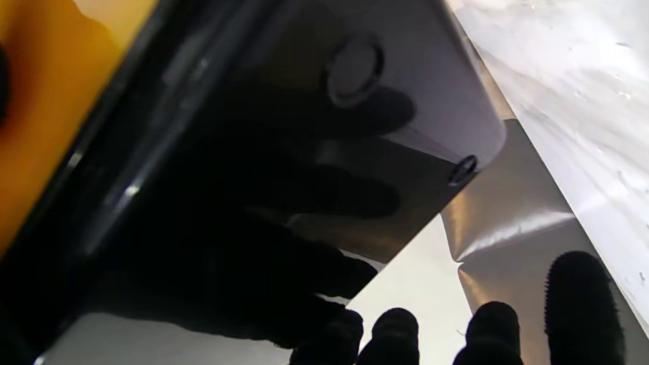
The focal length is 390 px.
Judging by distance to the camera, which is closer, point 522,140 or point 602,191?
point 602,191

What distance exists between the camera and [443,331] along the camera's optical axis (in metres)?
0.526

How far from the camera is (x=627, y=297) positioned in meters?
0.426

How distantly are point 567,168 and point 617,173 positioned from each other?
0.511 ft

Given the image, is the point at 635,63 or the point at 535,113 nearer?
the point at 635,63

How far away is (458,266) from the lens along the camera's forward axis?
1.850 feet

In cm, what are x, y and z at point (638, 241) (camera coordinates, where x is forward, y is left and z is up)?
(32.1, -28.1, -5.2)

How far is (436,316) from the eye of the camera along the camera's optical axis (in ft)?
1.772

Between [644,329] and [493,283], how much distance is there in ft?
0.586

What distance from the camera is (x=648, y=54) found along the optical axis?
0.202 m

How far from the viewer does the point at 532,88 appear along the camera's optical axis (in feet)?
1.533

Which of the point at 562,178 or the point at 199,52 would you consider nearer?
the point at 199,52

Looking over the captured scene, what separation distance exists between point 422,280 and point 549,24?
38.0 centimetres

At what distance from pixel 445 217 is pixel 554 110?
24.7cm

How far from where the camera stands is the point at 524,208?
563 mm

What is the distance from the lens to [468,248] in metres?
0.571

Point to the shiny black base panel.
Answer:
[303,129]

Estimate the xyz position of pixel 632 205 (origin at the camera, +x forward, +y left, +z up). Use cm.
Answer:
(30.1, -25.6, -1.8)
